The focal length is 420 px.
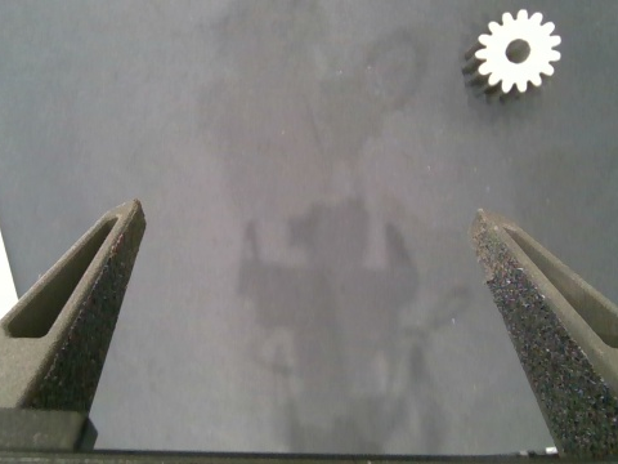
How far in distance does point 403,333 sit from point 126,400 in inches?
9.32

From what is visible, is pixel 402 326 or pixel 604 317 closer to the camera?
pixel 604 317

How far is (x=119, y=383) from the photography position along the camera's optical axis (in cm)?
34.1

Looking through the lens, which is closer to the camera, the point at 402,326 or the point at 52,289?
the point at 52,289

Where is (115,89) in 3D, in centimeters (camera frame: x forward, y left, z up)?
(31.8, 15.4, 11.3)

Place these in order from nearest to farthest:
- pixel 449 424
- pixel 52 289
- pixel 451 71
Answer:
pixel 52 289 → pixel 451 71 → pixel 449 424

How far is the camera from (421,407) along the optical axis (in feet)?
1.090

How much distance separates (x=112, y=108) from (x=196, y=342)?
0.200 metres

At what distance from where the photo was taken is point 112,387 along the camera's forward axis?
1.119 feet

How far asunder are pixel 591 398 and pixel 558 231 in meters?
0.271

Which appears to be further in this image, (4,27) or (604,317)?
(4,27)

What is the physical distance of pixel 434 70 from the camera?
309 millimetres

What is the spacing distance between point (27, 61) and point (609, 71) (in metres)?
0.436

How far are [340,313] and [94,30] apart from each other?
296 mm

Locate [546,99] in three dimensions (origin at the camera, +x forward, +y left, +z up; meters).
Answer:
(0.308, -0.167, 0.093)

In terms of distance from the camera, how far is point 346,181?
31.9 centimetres

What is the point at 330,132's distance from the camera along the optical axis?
316 mm

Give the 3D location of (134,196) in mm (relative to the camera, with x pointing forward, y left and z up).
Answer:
(325, 141, 28)

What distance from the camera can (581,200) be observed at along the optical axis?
313 mm

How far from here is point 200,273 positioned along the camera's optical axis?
330 millimetres

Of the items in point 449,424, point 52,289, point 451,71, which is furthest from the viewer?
point 449,424

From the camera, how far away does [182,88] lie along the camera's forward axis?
317 mm

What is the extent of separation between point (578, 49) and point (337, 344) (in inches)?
10.69
